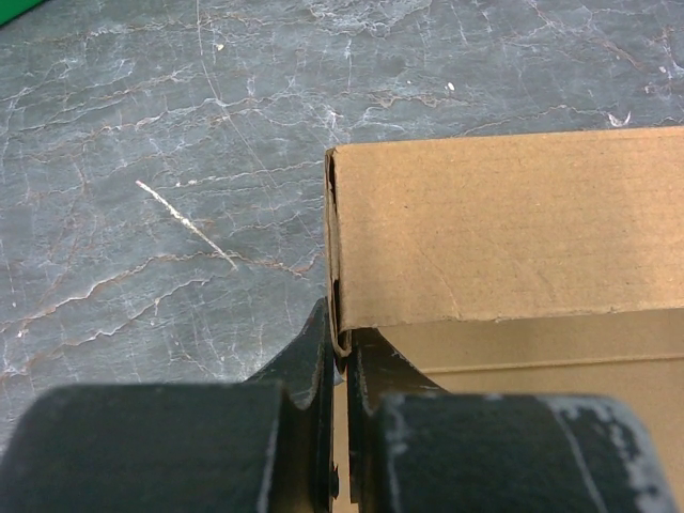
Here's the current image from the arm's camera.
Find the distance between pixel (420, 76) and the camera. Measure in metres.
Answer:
Approximately 0.218 m.
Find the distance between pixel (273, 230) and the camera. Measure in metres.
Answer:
Approximately 0.199 m.
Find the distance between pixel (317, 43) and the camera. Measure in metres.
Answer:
Approximately 0.224 m.
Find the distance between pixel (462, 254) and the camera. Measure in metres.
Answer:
Approximately 0.095 m.
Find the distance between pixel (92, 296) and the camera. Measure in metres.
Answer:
Approximately 0.193 m.
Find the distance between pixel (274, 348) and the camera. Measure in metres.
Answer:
Approximately 0.186 m.
